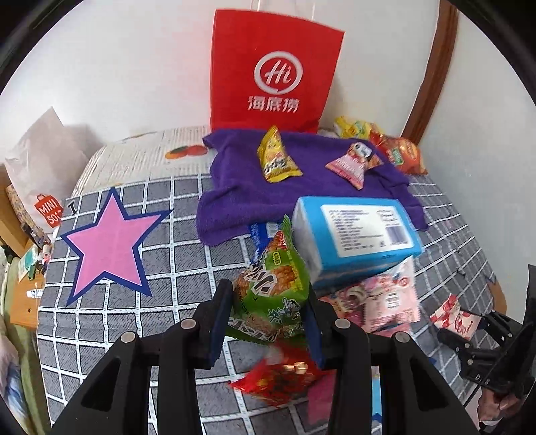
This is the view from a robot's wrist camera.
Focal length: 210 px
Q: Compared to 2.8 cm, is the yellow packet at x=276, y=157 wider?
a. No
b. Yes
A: b
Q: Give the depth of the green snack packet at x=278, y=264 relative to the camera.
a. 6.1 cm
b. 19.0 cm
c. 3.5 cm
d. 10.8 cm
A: d
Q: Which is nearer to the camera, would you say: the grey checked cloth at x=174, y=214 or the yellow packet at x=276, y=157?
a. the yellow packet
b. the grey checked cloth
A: b
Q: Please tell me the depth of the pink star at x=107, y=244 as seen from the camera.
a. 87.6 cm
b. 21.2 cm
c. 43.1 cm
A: b
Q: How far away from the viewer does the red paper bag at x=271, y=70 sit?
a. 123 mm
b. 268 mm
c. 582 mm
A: b
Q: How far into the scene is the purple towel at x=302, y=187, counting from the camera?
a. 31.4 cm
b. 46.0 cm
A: a
